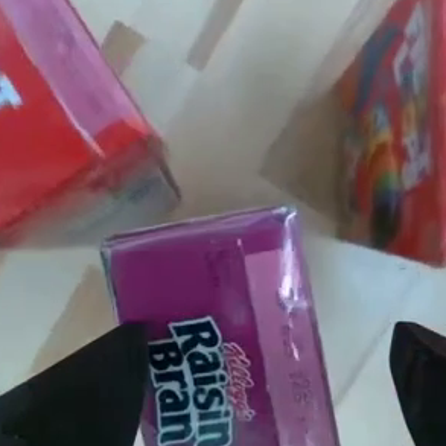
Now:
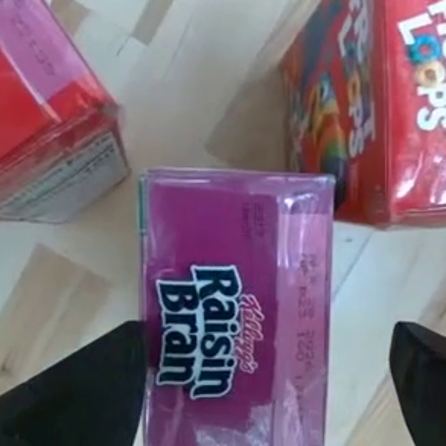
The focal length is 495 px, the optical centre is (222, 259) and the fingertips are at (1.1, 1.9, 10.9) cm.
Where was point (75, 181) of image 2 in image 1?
[122, 210]
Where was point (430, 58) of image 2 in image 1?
out of view
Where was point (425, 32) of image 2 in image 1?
out of view
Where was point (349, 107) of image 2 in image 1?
[403, 137]
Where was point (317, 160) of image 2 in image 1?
[369, 190]
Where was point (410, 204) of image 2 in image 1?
out of view
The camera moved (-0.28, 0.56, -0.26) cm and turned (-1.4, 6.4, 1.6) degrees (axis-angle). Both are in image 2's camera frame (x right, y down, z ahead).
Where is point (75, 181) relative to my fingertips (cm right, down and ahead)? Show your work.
Match in image 1: (122, 210)
Lens distortion: small
Corrected for the turn = (122, 210) rotated by (1.4, -6.4, -1.6) degrees = (61, 200)
Disparity in y = 200 − 181 = 19 px
Pixels from centre = 200 − 259 = -59 px
Depth = (focal length × move down − pixels from centre × move ahead) / disparity = (495 × 0.56 − (-59) × (-0.26)) / 19 = (277.2 − 15.34) / 19 = 261.86 / 19 = 13.8 cm
Right of the camera = (x − centre x) × depth / focal length = (75 − 222) × 13.8 / 495 = -4.1 cm
Down from the camera = (y − centre y) × depth / focal length = (181 − 259) × 13.8 / 495 = -2.2 cm
Offset = (right, down, depth) − fingertips = (-4.1, -2.2, 13.8) − (1.1, 1.9, 10.9) = (-5.2, -4.1, 2.9) cm
Between the fingers? no
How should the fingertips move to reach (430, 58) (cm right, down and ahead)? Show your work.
Match in image 1: out of view, so can't triangulate
Estimated depth ≈ 11.0 cm
Right of the camera = (x − centre x) × depth / focal length = (430 − 222) × 11.0 / 495 = 4.6 cm
Down from the camera = (y − centre y) × depth / focal length = (58 − 259) × 11.0 / 495 = -4.5 cm
Offset = (right, down, depth) − fingertips = (4.6, -4.5, 11.0) − (1.1, 1.9, 10.9) = (3.5, -6.4, 0.1) cm
Between the fingers? no
